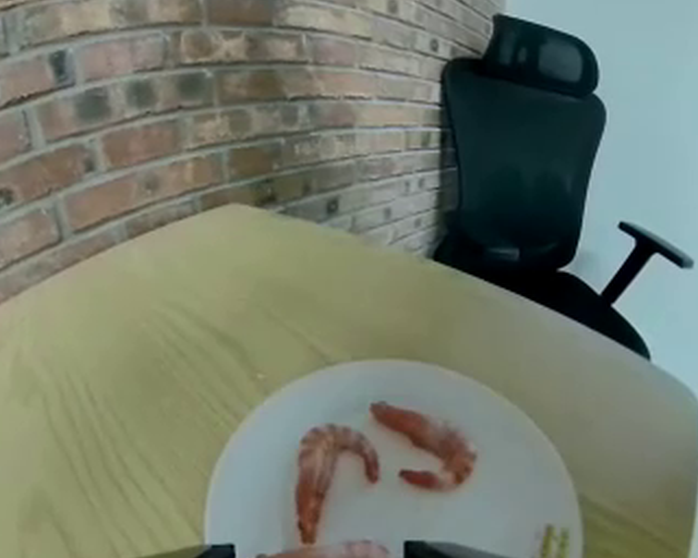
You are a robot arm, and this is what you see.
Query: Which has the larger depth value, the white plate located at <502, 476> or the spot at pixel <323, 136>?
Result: the spot at pixel <323, 136>
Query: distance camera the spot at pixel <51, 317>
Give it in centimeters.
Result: 25.7cm
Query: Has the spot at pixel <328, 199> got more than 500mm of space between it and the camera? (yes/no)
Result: yes
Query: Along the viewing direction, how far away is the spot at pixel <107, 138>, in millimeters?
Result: 371mm
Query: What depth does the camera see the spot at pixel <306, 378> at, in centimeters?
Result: 16.5cm
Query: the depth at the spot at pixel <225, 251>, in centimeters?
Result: 35.3cm
